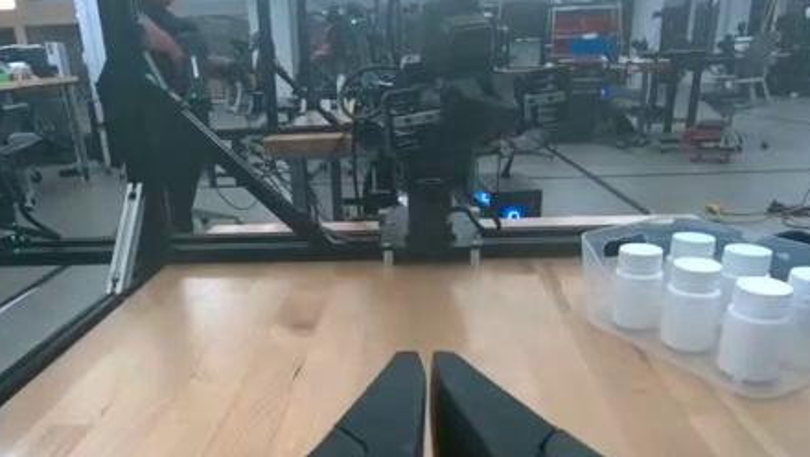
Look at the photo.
(1) If this image were displayed mirrored, would the bottle seen at [691, 290] show up on the left or right half?
Solution: Left
(2) For the quickest grab of the white cap seen at [761, 299], should the gripper parked at the left or right edge of the picture be used?
Solution: Right
